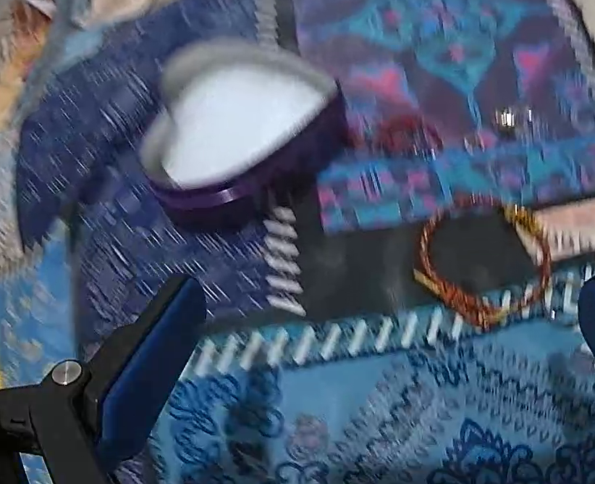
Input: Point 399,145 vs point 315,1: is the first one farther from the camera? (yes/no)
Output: No.
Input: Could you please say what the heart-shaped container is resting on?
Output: The heart-shaped container is resting on a colourful patterned cloth.
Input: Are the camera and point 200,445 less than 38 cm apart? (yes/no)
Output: Yes.
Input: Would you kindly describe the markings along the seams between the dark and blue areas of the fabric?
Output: Rows of pale slanted stripes
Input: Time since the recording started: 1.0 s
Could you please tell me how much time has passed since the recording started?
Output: 1.0 s has passed since the recording started.
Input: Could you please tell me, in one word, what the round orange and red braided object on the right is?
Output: Bracelet
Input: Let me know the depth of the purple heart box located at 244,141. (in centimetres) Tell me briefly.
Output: Maybe 20.3 cm.
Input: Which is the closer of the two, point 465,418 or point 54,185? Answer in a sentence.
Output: Point 465,418 is the nearer one.
